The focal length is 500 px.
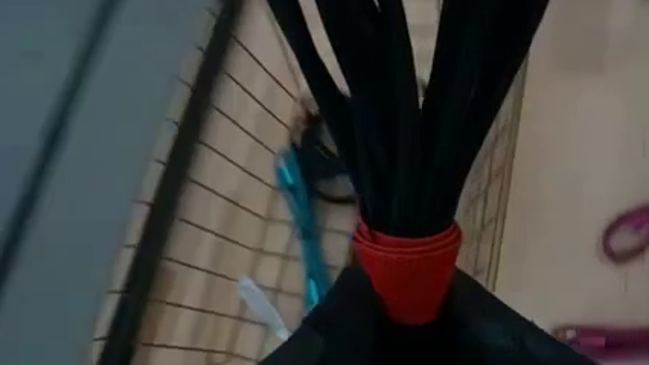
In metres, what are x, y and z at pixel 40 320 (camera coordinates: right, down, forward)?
(-0.793, 0.387, 1.421)

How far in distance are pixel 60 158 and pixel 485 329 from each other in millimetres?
1763

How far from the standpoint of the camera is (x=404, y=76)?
3.26 inches

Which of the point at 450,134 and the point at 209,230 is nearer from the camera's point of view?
the point at 450,134

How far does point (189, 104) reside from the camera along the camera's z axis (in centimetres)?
46.4

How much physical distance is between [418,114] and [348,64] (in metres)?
0.01

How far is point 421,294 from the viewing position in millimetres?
85

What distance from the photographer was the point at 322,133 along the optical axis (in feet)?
1.33

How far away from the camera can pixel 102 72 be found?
1.70 meters

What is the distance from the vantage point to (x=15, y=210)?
1.59 meters

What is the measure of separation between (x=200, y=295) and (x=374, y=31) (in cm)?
36.9

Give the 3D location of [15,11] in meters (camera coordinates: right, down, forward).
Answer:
(-1.128, -0.627, 1.923)

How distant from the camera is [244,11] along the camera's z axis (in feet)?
1.66

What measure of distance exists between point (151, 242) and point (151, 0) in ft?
5.11

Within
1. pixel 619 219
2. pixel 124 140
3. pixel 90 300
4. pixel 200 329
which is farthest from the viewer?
pixel 124 140

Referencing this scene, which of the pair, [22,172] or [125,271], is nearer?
[125,271]

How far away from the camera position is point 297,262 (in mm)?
402

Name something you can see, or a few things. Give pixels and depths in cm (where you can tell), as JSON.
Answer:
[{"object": "basket wall", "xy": [203, 231], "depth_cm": 43.1}, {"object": "red band", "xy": [406, 265]}]
